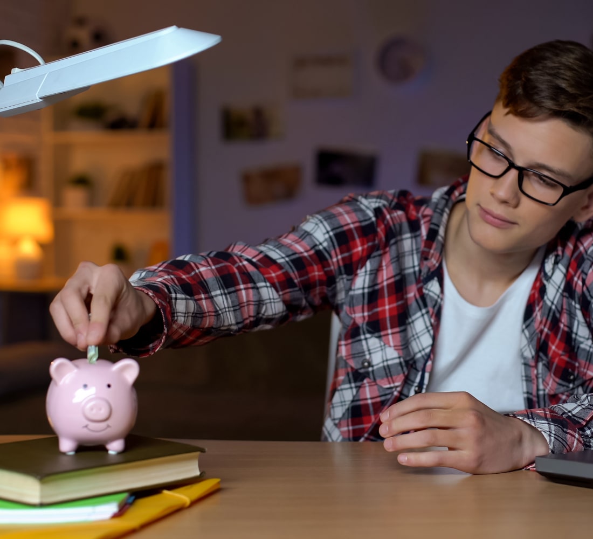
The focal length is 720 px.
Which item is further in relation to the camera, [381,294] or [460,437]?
[381,294]

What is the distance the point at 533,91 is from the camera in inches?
45.3

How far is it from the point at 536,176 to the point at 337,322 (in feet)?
1.60

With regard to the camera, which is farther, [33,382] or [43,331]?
[43,331]

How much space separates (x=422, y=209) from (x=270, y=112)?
3525 mm

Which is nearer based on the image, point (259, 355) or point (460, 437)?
point (460, 437)

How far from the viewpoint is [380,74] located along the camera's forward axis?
4609 millimetres

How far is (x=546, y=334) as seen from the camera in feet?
4.31

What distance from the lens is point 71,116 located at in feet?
16.5

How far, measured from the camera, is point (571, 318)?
130 cm

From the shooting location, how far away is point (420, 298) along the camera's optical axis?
1.32 metres

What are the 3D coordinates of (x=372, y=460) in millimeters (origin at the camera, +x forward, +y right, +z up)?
(913, 97, -242)

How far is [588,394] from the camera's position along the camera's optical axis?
113cm

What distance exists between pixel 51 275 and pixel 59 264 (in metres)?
0.09

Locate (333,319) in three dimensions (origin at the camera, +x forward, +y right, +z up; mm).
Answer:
(1476, 76, -104)

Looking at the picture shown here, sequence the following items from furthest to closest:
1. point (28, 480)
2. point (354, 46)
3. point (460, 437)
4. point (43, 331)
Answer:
point (354, 46) → point (43, 331) → point (460, 437) → point (28, 480)

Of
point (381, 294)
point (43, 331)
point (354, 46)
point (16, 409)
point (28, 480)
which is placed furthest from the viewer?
point (354, 46)

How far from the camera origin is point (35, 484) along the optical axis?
1.98ft

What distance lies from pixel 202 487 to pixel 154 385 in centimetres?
166

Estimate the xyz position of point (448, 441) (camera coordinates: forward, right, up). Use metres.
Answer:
(0.85, 0.18, -0.20)

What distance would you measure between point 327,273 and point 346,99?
11.6ft

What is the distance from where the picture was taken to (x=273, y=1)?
187 inches

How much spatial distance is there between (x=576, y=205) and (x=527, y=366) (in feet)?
1.01
